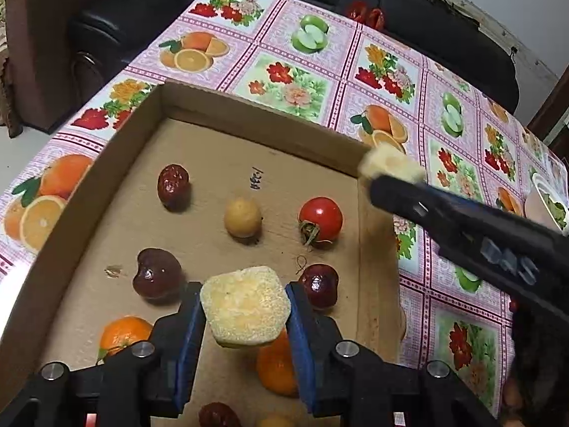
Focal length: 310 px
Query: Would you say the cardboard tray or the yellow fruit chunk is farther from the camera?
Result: The cardboard tray.
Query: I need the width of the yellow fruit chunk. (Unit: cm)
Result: 2.9cm.
